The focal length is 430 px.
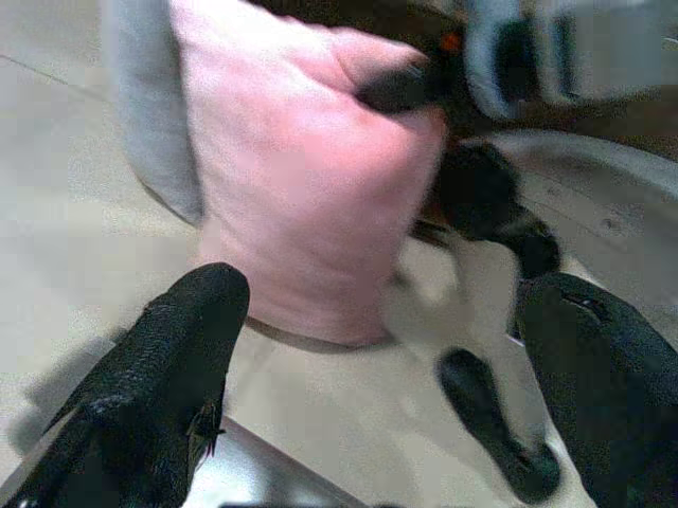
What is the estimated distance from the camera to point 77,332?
0.566 meters

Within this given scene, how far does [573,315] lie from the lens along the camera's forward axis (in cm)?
8.0

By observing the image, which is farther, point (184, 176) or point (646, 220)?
point (184, 176)

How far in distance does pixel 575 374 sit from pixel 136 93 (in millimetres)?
591

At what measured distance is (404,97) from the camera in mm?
339

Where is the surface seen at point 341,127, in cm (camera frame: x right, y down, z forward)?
(-0.4, -10.7, 36.8)

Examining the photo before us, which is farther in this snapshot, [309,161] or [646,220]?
[309,161]

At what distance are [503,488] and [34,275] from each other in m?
0.699

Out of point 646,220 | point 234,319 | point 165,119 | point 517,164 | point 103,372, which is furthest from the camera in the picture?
point 165,119

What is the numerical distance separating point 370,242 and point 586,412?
1.191 ft

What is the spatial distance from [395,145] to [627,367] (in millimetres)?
314

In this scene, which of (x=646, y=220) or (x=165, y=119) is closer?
(x=646, y=220)

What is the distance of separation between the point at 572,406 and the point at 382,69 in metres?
0.310

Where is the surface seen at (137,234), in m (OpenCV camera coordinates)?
(-0.316, -0.029, 0.650)

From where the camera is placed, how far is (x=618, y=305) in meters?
0.079

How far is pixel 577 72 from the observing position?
251 mm

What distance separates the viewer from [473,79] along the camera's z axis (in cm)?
30.5

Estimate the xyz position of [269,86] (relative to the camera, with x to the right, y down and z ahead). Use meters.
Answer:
(-0.069, -0.150, 0.387)

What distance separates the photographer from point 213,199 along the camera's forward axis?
512 millimetres

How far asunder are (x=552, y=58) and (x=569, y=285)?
225mm

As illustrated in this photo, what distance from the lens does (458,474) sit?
55.9 centimetres

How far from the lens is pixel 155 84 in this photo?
51.8 centimetres

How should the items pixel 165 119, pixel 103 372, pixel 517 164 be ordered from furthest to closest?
pixel 165 119, pixel 517 164, pixel 103 372
